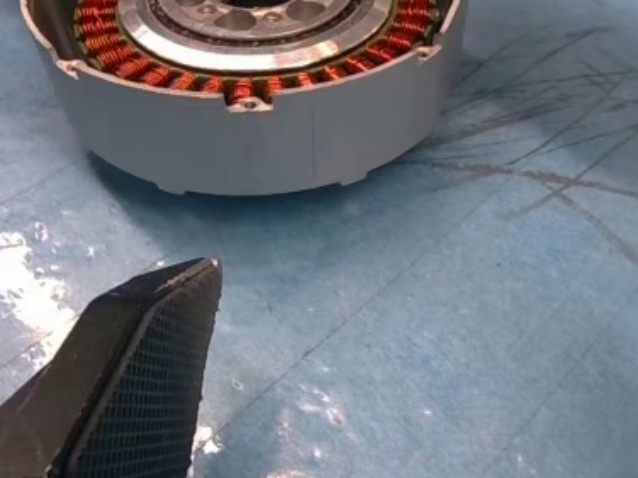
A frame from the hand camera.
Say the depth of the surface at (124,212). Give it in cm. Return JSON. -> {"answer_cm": 14.8}
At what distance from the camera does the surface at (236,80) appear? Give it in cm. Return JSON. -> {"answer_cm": 13.3}
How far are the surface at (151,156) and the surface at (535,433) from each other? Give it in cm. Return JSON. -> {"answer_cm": 8.7}
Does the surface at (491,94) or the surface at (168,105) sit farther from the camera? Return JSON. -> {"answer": "surface at (491,94)"}
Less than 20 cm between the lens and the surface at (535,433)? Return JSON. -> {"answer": true}
